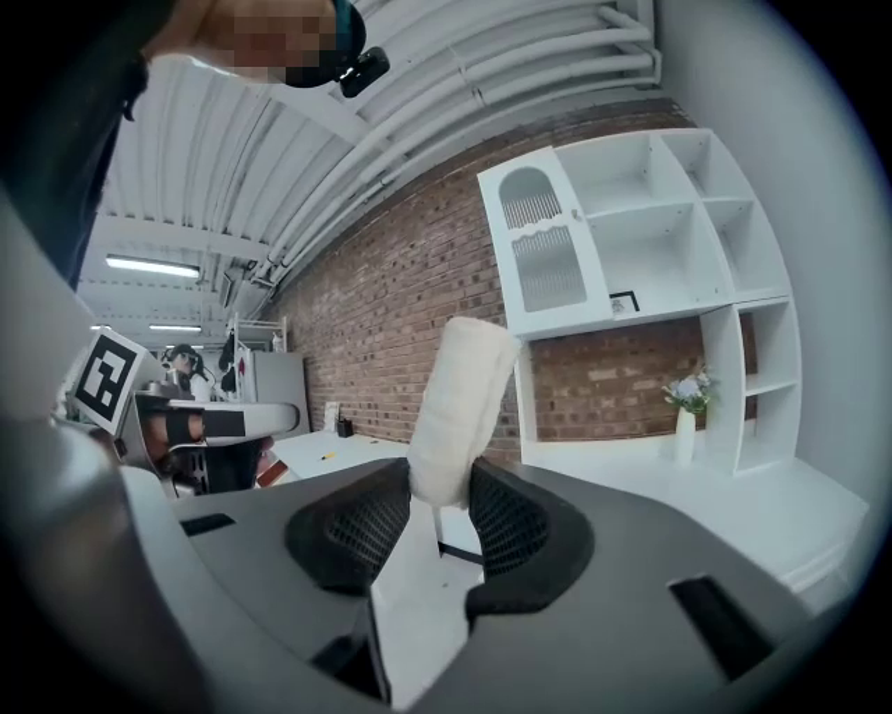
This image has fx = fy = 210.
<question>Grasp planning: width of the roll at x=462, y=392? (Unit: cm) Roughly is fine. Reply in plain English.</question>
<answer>The span of the roll at x=462, y=392 from edge to edge is 4cm.</answer>
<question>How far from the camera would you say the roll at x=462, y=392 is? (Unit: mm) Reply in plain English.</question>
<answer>In this image, the depth of the roll at x=462, y=392 is roughly 97mm.</answer>
